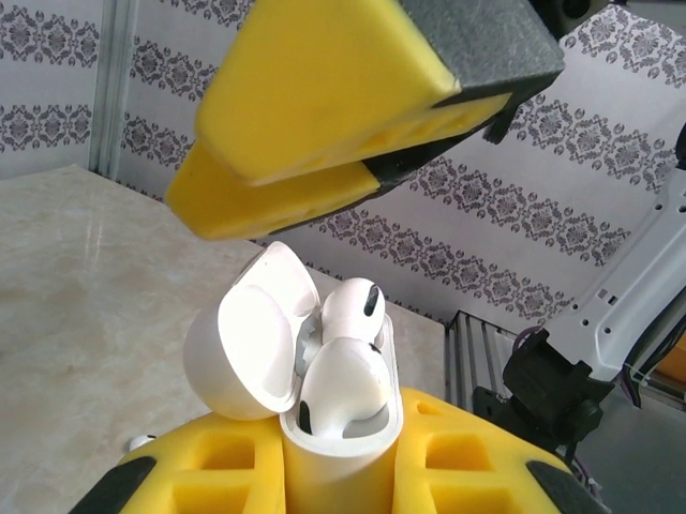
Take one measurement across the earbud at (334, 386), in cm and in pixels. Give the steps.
Real size ≈ 1.4 cm
Edges: (304, 380), (387, 399)
Apparent size = √((387 − 304)² + (399 − 380)²) = 85 px
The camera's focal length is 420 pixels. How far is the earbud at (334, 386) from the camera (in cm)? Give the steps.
Depth = focal length × real size ÷ apparent size = 420 × 1.4 ÷ 85 = 6.9 cm
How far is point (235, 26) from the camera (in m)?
0.679
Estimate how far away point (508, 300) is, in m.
0.730
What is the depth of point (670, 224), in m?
0.344
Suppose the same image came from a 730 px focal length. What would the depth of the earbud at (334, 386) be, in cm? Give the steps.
Depth = focal length × real size ÷ apparent size = 730 × 1.4 ÷ 85 = 12.0 cm
